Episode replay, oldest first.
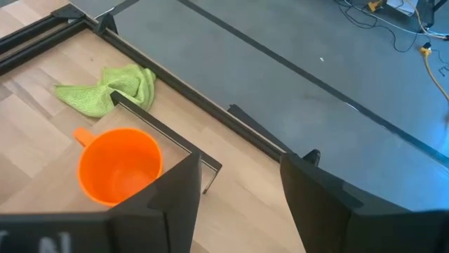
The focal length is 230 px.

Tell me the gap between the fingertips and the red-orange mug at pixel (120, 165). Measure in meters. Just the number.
0.241
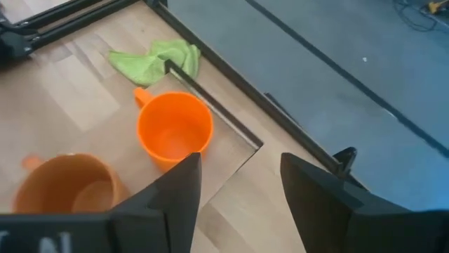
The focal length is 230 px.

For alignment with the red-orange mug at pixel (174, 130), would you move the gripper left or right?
left
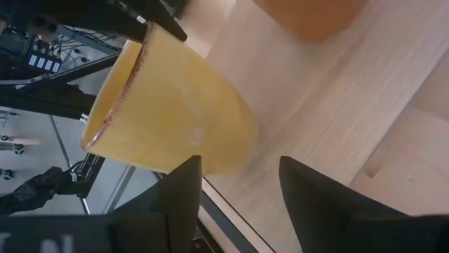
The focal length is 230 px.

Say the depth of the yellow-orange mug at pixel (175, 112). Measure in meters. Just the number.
0.130
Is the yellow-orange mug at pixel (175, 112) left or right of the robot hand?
left
